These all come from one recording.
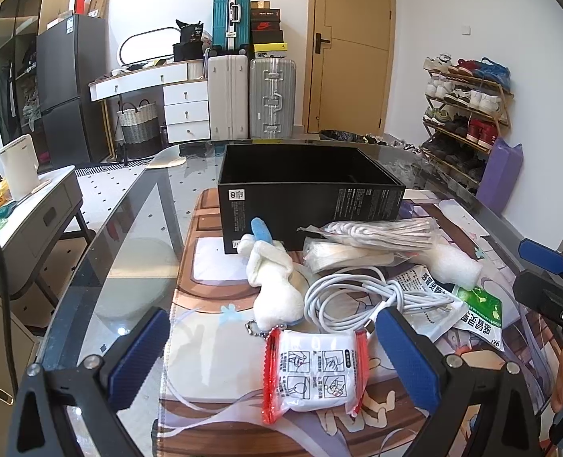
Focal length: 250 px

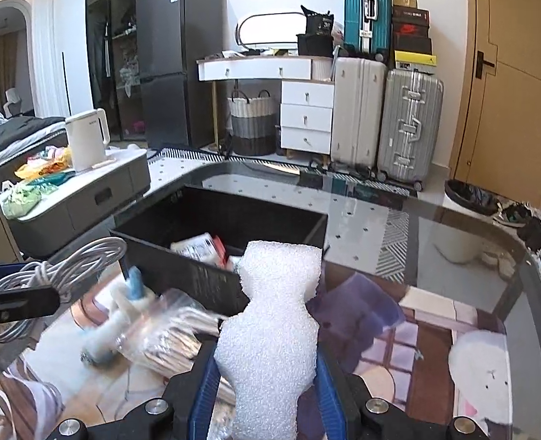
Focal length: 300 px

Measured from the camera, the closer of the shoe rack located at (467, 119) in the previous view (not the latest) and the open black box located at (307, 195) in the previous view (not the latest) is the open black box.
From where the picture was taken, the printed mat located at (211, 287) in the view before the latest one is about 20.0 centimetres away.
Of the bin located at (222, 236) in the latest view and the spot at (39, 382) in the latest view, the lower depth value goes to the spot at (39, 382) in the latest view.
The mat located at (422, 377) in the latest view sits 20.5 centimetres from the camera.
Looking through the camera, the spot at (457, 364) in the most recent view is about 21.3 centimetres away.
